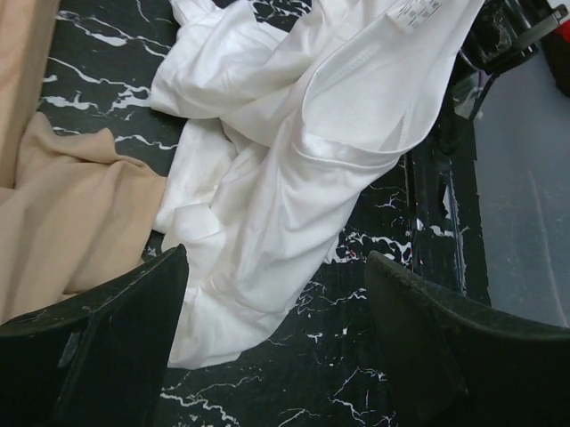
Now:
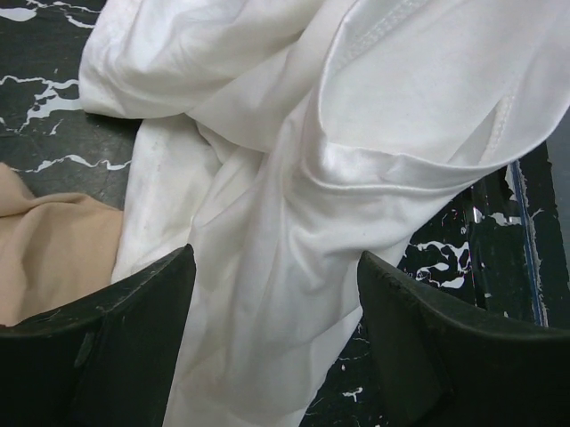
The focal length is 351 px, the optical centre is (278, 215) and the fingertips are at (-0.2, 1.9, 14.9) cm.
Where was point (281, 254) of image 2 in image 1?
[276, 201]
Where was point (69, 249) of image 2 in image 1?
[130, 194]
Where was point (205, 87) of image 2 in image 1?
[237, 102]
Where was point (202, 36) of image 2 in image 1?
[241, 71]
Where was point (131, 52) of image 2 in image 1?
[194, 74]
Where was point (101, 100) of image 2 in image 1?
[165, 102]
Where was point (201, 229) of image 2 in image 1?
[226, 185]
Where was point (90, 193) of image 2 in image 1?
[146, 162]
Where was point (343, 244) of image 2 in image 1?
[312, 199]
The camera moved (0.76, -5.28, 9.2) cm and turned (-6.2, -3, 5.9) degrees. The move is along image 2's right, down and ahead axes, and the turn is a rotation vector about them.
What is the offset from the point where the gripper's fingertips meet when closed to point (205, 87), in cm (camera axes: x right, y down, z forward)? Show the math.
In image 1: (237, 102)
Lens distortion: small
Without the rotation = (237, 102) rotated by (6.2, 3, -5.9) degrees = (240, 63)
Shift in x = 240 − 205 = 35 px
Pixels from centre = 240 − 278 = -38 px
Depth = (focal length × move right − pixels from centre × move ahead) ÷ shift = (351 × 0.76 − (-38) × 9.2) ÷ 35 = (266.76 − (-349.6)) ÷ 35 = 616.36 ÷ 35 = 17.6 cm
Right of the camera = (x − centre x) × depth ÷ focal length = (205 − 278) × 17.6 ÷ 351 = -3.7 cm
Down from the camera = (y − centre y) × depth ÷ focal length = (87 − 215) × 17.6 ÷ 351 = -6.4 cm
From the fingertips = (right, down, depth) − fingertips = (-3.7, -6.4, 17.6) − (-0.2, 1.9, 14.9) = (-3.5, -8.3, 2.7) cm
Would closing now pinch that exact spot? no
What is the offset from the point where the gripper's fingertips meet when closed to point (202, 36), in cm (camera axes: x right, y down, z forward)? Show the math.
In image 1: (241, 71)
Lens distortion: small
Without the rotation = (241, 71) rotated by (6.2, 3, -5.9) degrees = (241, 29)
Shift in x = 241 − 202 = 39 px
Pixels from centre = 241 − 278 = -37 px
Depth = (focal length × move right − pixels from centre × move ahead) ÷ shift = (351 × 0.76 − (-37) × 9.2) ÷ 39 = (266.76 − (-340.4)) ÷ 39 = 607.16 ÷ 39 = 15.6 cm
Right of the camera = (x − centre x) × depth ÷ focal length = (202 − 278) × 15.6 ÷ 351 = -3.4 cm
Down from the camera = (y − centre y) × depth ÷ focal length = (36 − 215) × 15.6 ÷ 351 = -8.0 cm
From the fingertips = (right, down, depth) − fingertips = (-3.4, -8.0, 15.6) − (-0.2, 1.9, 14.9) = (-3.2, -9.9, 0.7) cm
Would closing now pinch that exact spot? no
